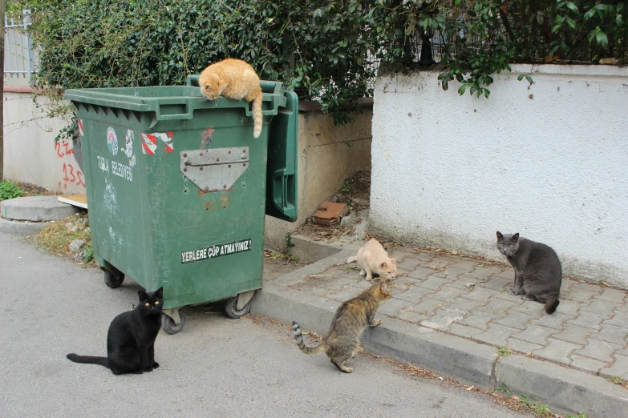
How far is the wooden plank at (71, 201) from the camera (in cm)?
744.9
